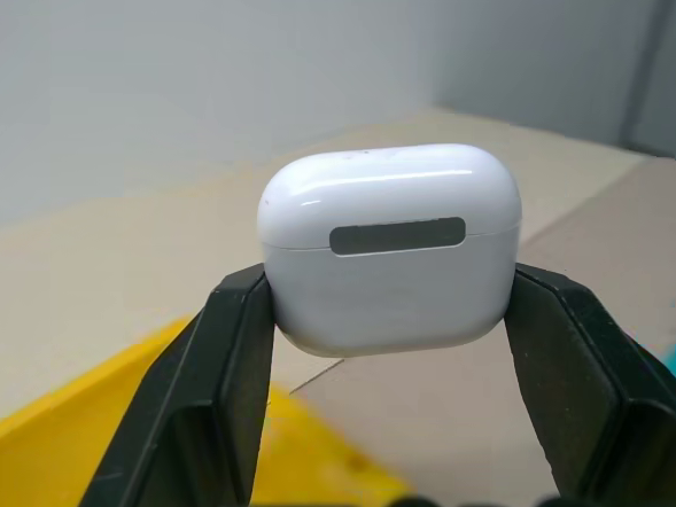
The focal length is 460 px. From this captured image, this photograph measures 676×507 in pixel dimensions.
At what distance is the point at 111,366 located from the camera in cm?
20.7

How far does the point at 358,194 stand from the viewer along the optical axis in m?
0.078

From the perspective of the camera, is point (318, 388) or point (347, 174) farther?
point (318, 388)

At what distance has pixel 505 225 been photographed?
8.0 centimetres

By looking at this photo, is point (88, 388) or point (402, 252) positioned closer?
point (402, 252)

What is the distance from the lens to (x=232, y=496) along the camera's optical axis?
0.224ft

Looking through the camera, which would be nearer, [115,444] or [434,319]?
[115,444]

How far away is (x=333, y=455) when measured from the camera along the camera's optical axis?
166 millimetres

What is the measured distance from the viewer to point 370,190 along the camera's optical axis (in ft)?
0.255

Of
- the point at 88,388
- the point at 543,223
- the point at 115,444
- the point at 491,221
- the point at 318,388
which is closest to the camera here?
the point at 115,444

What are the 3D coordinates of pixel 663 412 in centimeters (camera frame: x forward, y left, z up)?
(5.7, -4.2, -2.1)

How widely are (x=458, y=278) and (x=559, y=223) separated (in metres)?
0.422

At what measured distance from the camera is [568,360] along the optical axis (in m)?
0.069

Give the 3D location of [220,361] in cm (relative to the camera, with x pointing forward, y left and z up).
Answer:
(6.2, 1.6, -1.5)

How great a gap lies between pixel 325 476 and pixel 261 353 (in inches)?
4.27

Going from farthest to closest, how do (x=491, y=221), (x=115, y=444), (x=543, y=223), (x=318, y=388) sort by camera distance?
(x=543, y=223), (x=318, y=388), (x=491, y=221), (x=115, y=444)

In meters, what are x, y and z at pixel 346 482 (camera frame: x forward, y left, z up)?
(0.161, -0.003, -0.082)

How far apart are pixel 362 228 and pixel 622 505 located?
0.183ft

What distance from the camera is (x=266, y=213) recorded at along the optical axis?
8.1cm

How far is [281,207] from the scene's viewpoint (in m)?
0.079

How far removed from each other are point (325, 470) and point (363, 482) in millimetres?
16

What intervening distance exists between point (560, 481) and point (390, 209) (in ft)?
0.169

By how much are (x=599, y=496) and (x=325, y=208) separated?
0.060 meters
